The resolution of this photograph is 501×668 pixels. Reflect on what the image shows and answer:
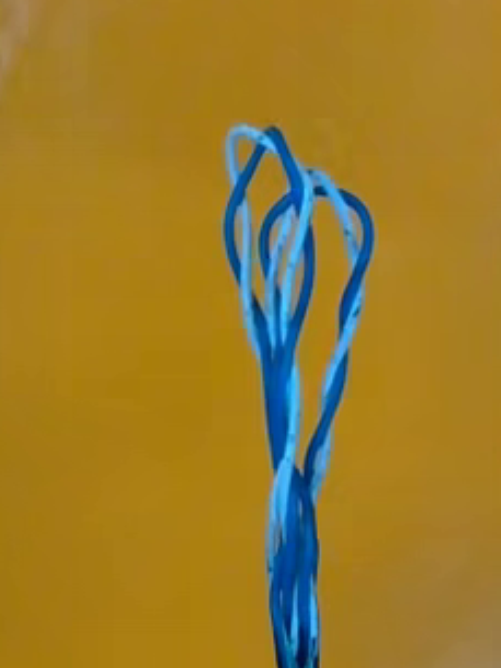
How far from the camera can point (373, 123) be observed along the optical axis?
0.574 feet

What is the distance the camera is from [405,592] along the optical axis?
0.650ft

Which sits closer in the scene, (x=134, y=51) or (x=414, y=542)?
(x=134, y=51)

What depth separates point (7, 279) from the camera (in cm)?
18.0

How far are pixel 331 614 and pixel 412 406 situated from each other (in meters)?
0.054

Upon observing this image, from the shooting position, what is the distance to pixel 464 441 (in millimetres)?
191

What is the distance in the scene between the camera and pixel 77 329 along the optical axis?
0.601ft

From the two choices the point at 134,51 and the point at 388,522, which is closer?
the point at 134,51

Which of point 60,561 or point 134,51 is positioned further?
point 60,561

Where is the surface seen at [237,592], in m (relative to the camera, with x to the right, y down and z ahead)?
(-0.003, 0.060, 0.197)

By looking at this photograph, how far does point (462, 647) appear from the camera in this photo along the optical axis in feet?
0.663

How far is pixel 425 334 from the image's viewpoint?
7.27 inches

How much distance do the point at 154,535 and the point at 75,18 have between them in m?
0.108

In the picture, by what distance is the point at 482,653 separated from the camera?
0.203m

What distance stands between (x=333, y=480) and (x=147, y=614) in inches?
2.12

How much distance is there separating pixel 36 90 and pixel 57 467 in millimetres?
78

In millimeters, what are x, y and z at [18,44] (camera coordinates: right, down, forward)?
(-44, -54, 170)

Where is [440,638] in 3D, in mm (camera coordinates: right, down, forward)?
(46, 73, 201)

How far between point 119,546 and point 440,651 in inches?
3.20

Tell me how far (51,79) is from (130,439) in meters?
0.075

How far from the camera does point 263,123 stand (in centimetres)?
17.4
